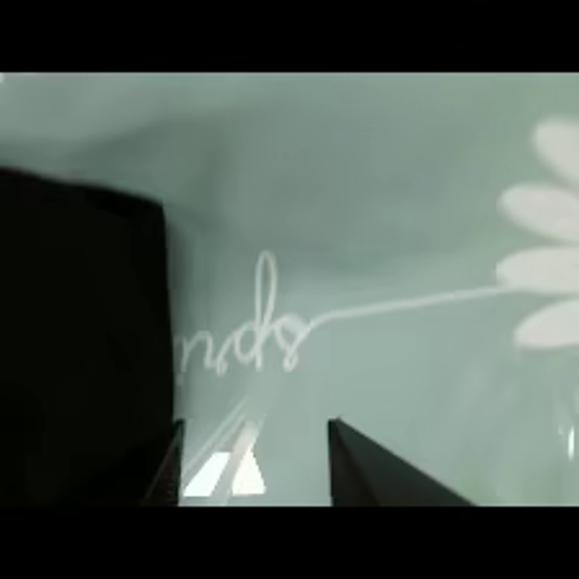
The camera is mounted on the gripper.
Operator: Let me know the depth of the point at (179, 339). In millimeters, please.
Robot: about 248 mm
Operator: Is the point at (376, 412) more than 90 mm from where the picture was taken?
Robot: yep
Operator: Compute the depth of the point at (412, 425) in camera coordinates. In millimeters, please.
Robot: about 223 mm
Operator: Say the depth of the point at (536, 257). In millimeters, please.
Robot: about 185 mm
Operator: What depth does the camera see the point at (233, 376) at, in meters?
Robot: about 0.245 m
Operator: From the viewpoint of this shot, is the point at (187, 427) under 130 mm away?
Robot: nope
